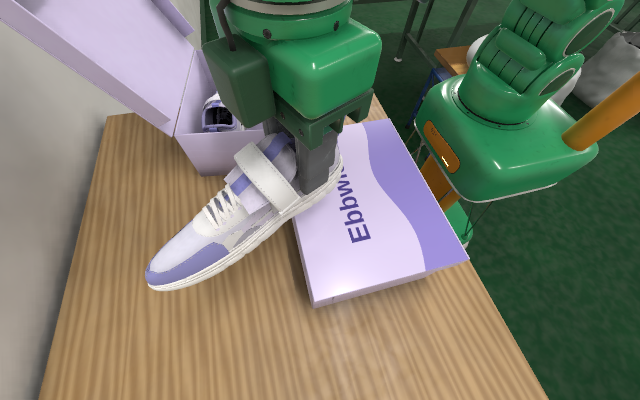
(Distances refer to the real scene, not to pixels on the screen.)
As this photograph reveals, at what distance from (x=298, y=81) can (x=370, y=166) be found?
27.6 cm

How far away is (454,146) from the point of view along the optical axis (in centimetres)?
55.6

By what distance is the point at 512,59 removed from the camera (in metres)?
0.461

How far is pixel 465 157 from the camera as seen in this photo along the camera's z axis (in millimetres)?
532

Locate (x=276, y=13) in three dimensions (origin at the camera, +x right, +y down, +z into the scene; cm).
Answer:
(-1.8, -7.7, 9.9)

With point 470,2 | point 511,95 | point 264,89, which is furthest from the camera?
point 470,2

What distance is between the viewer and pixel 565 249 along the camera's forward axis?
1.323m

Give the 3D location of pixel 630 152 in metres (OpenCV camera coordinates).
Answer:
(2.201, -0.337, 1.712)

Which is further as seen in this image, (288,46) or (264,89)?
(264,89)

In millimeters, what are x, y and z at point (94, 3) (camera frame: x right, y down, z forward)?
(-311, -271, 333)

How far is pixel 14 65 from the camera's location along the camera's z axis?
388 mm

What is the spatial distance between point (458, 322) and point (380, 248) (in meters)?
0.201

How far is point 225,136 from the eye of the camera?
40.5 cm

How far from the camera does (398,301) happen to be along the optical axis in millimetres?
386

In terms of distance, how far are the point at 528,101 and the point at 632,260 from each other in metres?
1.620

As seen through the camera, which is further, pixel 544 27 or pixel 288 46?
pixel 544 27

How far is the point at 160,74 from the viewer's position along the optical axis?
0.404m

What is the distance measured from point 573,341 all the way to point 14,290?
182.2cm

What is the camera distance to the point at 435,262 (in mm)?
298

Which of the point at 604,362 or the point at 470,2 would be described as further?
the point at 470,2

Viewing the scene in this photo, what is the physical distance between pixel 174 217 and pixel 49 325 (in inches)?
8.72

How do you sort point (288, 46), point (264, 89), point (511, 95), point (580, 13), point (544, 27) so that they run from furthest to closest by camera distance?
point (511, 95), point (544, 27), point (580, 13), point (264, 89), point (288, 46)

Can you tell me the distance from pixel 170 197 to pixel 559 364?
1.625 metres
